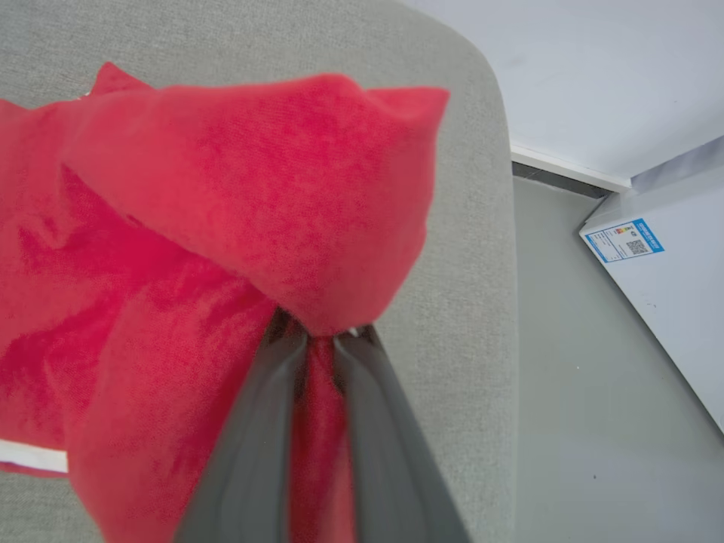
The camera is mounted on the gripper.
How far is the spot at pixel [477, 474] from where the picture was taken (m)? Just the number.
0.238
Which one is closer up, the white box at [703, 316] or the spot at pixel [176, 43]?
spot at pixel [176, 43]
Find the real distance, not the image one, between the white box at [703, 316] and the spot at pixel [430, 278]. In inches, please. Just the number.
31.6
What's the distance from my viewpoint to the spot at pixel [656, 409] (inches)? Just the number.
33.0
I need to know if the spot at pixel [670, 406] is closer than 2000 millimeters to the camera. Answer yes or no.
yes
